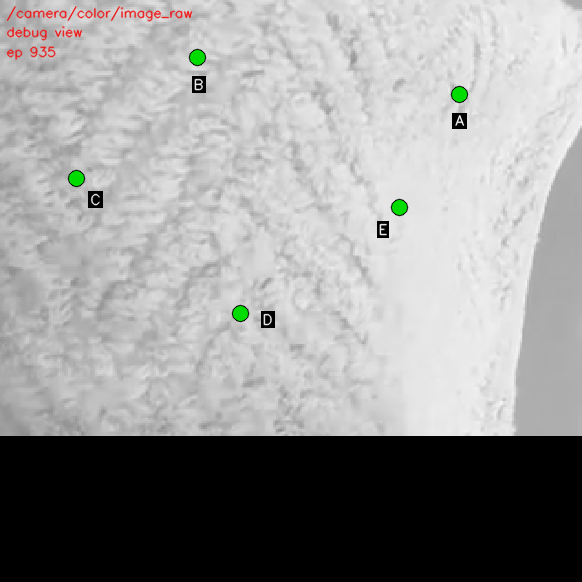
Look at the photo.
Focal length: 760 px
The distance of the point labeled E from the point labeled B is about 0.046m.
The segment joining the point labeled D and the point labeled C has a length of 0.030m.
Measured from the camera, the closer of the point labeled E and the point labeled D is the point labeled D.
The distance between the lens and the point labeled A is 0.147m.
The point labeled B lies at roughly 0.103m from the camera.
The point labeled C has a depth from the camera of 0.099m.
